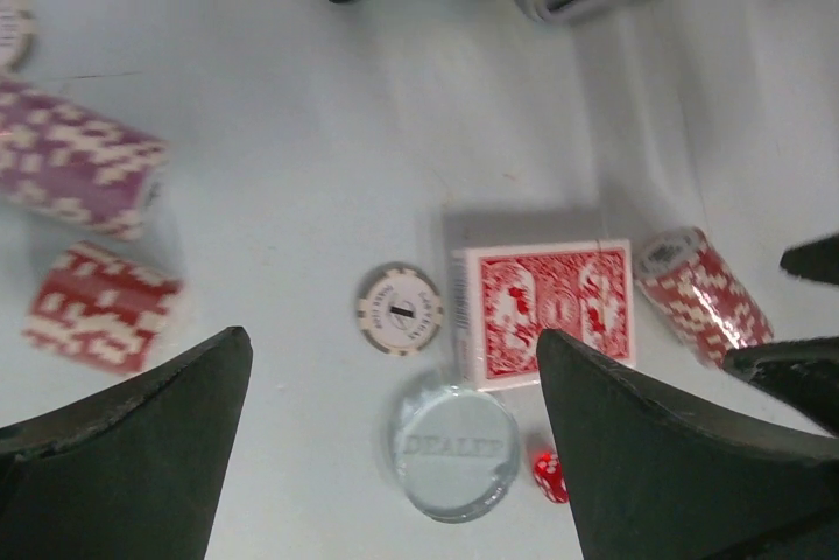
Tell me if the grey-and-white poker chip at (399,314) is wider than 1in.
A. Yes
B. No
A.

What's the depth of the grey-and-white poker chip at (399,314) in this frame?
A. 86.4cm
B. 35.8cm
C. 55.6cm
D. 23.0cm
D.

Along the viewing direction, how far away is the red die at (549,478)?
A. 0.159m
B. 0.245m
B.

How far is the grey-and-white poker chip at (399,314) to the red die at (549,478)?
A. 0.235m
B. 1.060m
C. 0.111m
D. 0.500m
C.

